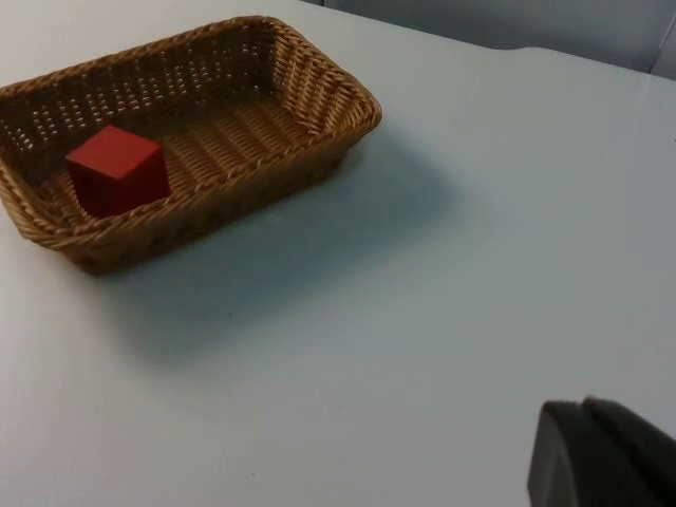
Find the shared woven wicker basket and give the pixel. (327, 90)
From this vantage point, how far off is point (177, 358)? 43 cm
